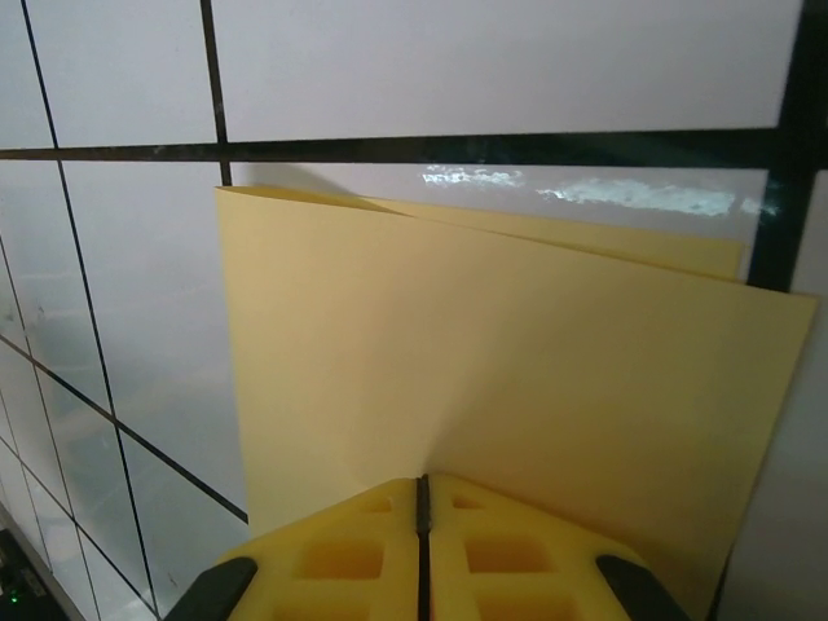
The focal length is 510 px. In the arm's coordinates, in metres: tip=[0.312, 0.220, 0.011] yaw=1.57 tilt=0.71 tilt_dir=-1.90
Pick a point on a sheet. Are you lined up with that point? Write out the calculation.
Sheet: pixel (492, 362)
Spot straight below the gripper: (430, 500)
Error right in the image ≈ 0.014 m
Error up in the image ≈ 0.030 m
Image right, in the arm's axes = (cos(yaw), sin(yaw)) = (cos(1.57), sin(1.57)) = (0.001, 1.000)
Image up, in the arm's axes = (-sin(yaw), cos(yaw)) = (-1.000, 0.001)
Move = error right × image right + error up × image up = 0.014 × (0.001, 1.000) + 0.030 × (-1.000, 0.001) = (-0.030, 0.014) m
Target = tip + move = (0.312, 0.220) + (-0.030, 0.014) = (0.282, 0.234) m
Length of the move = √((-0.030)² + 0.014²) = 0.033 m
Lined up (within 0.02 m)? 0.033 ≥ 0.02, so no
